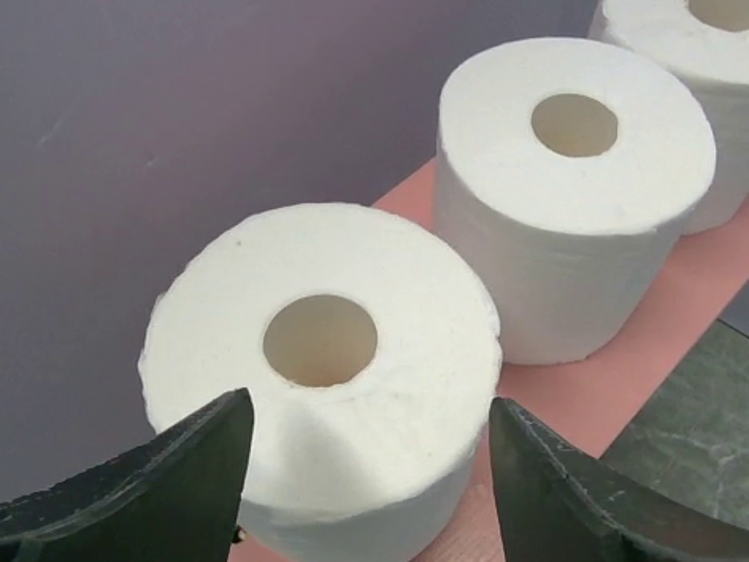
<question>Should you shift left or right to be lined up with the white roll seen at (743, 24)?</question>
<answer>right</answer>
